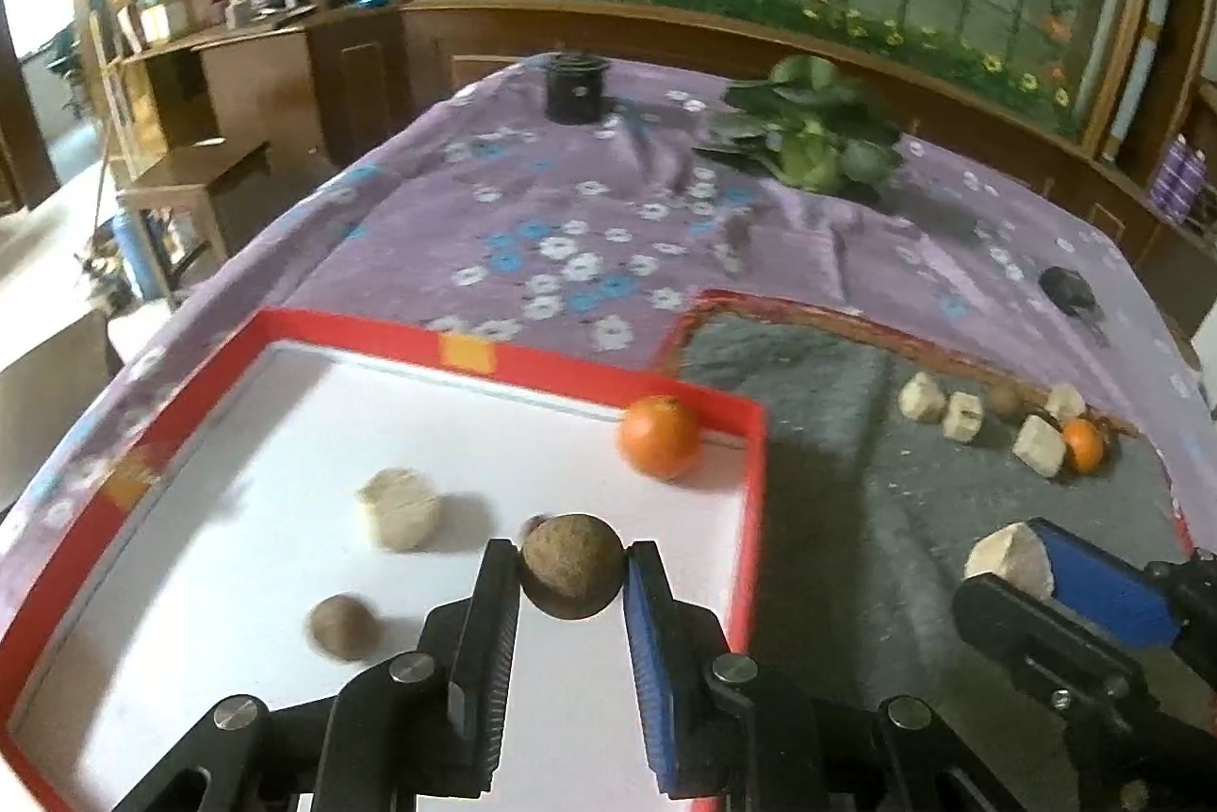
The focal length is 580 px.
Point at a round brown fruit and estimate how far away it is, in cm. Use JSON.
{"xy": [572, 566], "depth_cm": 11.0}
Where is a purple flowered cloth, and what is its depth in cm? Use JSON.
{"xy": [499, 222], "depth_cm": 38.6}
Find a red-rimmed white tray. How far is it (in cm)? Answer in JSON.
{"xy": [174, 596], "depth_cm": 18.9}
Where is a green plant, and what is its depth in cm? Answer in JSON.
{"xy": [808, 124], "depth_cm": 40.0}
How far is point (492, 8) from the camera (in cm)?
111.0
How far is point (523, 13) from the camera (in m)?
1.116
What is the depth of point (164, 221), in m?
1.459
